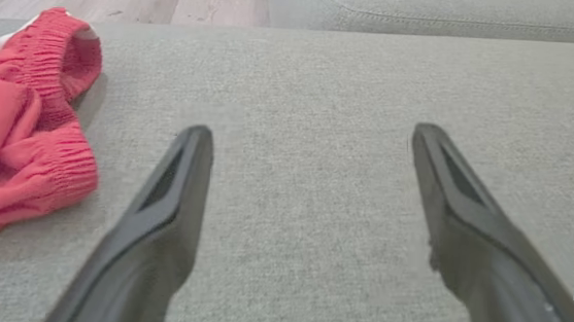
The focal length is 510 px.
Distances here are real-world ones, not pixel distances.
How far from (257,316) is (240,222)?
4.6 centimetres

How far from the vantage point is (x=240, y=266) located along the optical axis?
0.205 metres

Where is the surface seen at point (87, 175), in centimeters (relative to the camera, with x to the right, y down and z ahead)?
(-8.2, 0.6, 21.2)

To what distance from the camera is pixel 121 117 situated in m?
0.279

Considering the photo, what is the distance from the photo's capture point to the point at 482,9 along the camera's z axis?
611 millimetres

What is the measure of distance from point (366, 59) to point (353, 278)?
209 mm

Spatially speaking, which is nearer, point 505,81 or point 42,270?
point 42,270

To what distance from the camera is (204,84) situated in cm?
31.4

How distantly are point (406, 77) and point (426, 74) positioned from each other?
0.77 inches

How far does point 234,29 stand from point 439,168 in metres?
0.355

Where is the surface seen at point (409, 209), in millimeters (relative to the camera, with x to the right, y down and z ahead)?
(57, 22, 235)

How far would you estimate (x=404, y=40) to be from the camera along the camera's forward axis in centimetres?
41.9

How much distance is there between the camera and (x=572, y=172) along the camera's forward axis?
26.5 centimetres

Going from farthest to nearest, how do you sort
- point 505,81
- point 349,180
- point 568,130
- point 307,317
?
point 505,81, point 568,130, point 349,180, point 307,317

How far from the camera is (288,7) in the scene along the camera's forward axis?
2.668ft

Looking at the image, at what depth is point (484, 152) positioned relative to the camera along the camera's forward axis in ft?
0.895

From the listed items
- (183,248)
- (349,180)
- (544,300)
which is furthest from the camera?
(349,180)

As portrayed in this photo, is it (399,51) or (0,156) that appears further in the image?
(399,51)

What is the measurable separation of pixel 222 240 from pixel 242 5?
135.6cm

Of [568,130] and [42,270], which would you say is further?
[568,130]

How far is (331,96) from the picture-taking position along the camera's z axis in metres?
0.314

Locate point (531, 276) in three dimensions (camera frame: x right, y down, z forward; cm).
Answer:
(3.4, 1.6, 7.0)

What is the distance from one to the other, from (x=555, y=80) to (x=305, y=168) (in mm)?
227
